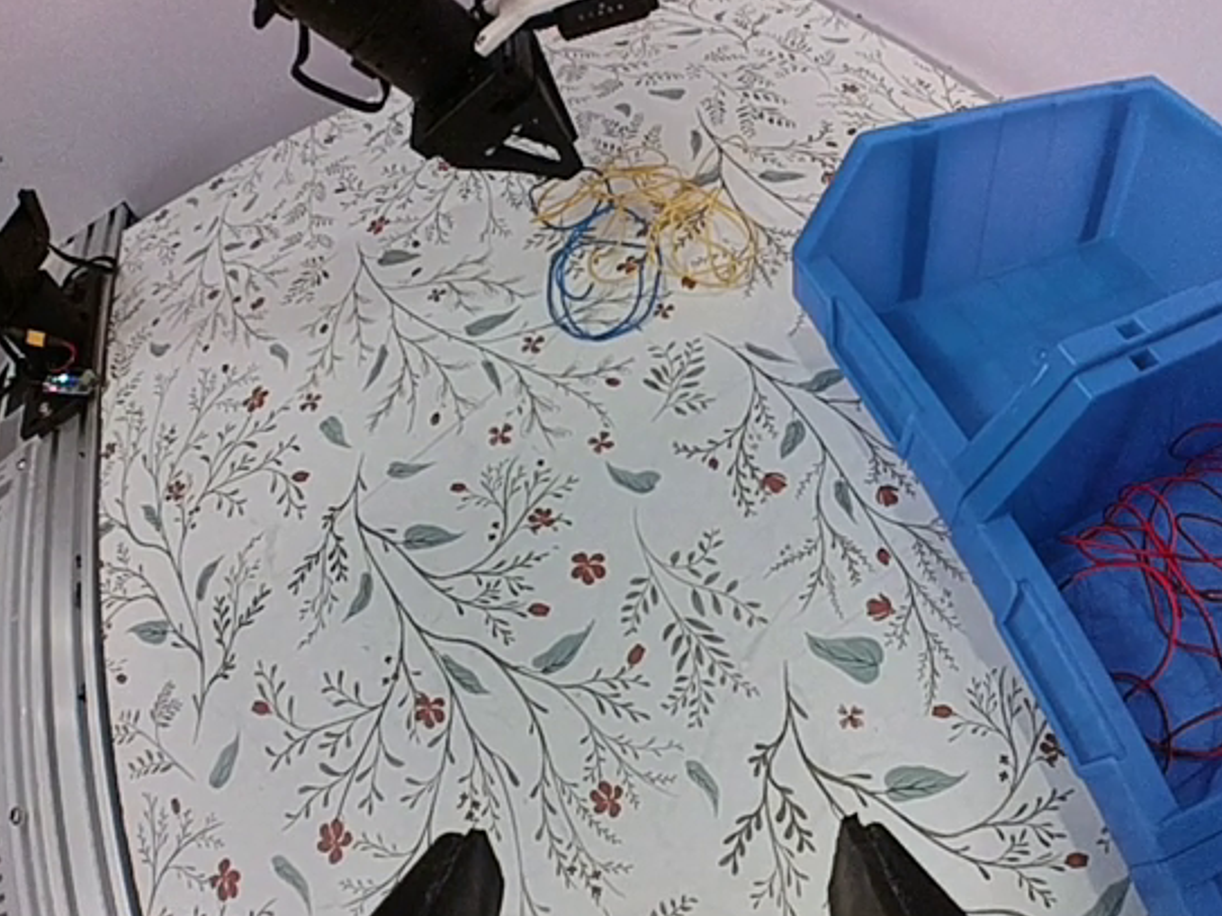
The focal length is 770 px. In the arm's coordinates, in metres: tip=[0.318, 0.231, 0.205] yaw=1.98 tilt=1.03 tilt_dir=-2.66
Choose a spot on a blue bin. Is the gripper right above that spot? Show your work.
Blue bin: pixel (989, 250)
Where the gripper would land: (725, 903)
Offset right in the image ≈ 0.171 m
Offset up in the image ≈ 0.303 m
Image right, in the arm's axes = (cos(yaw), sin(yaw)) = (cos(1.98), sin(1.98)) = (-0.398, 0.917)
Image up, in the arm's axes = (-sin(yaw), cos(yaw)) = (-0.917, -0.398)
Move = offset right · image right + offset up · image up = 0.171 · (-0.398, 0.917) + 0.303 · (-0.917, -0.398) = (-0.346, 0.036) m
Target = tip + move = (0.318, 0.231) + (-0.346, 0.036) = (-0.028, 0.267) m
Distance to move = √((-0.346)² + 0.036²) = 0.348 m
Lined up (within 0.02 m)? 0.348 ≥ 0.02, so no
